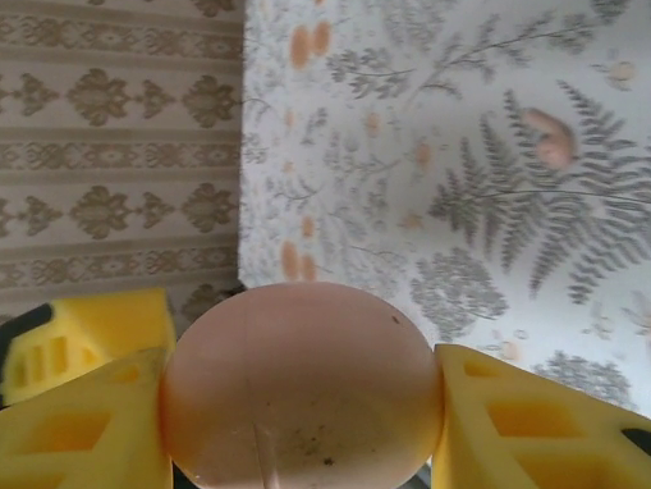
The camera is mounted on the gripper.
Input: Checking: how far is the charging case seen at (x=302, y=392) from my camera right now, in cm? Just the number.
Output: 7.4
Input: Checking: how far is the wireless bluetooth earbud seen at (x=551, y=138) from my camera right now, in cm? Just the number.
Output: 22.9
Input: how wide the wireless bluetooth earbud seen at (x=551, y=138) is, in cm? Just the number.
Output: 1.5
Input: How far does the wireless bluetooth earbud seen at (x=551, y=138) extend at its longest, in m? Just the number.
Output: 0.028
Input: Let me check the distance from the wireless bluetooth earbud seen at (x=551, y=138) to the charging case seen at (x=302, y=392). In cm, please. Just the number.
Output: 20.1
